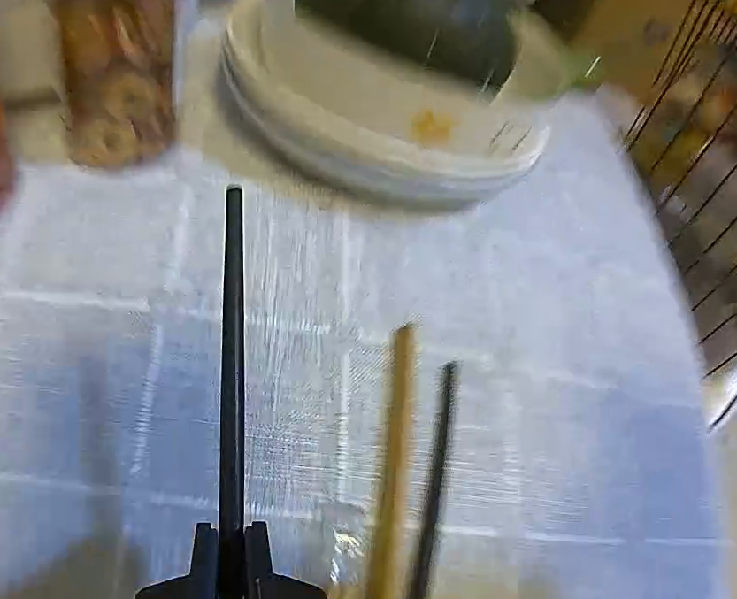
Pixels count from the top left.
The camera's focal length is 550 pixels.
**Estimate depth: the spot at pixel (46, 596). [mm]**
132 mm.

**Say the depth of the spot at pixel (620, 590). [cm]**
19.9 cm.

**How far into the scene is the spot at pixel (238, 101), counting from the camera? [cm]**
27.7 cm.

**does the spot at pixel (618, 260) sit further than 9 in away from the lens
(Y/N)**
Y.

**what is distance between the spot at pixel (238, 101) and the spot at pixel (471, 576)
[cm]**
25.3 cm.

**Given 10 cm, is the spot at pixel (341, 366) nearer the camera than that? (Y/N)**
N.

